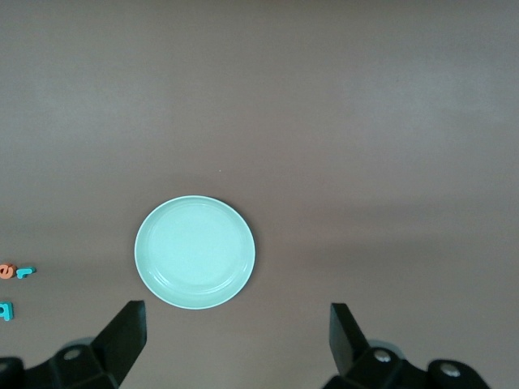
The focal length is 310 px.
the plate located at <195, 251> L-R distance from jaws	left: 0.100 m
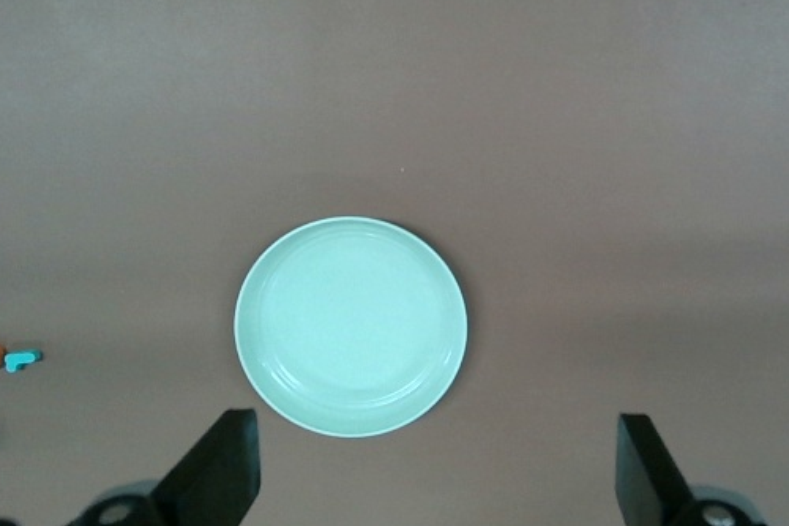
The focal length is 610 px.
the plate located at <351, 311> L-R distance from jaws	left: 0.104 m
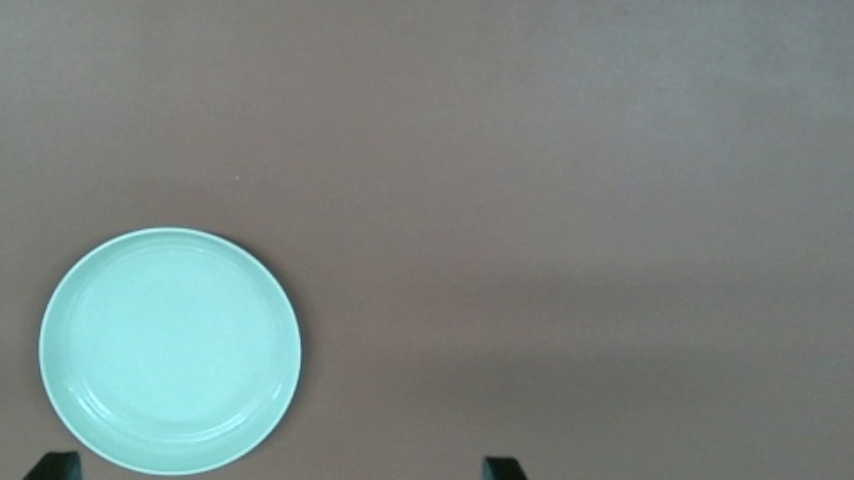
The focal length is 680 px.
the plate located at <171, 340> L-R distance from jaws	left: 0.115 m
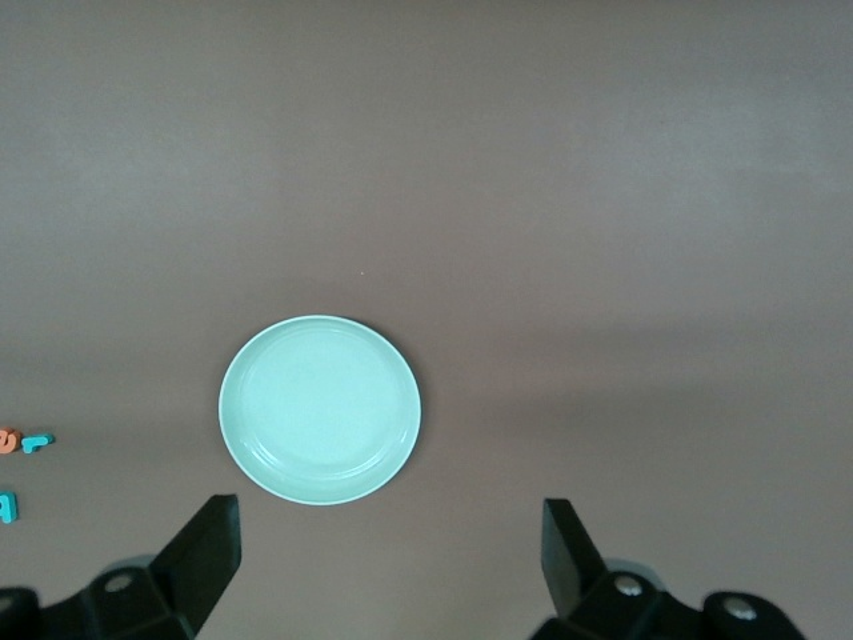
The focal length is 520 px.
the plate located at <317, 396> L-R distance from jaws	left: 0.101 m
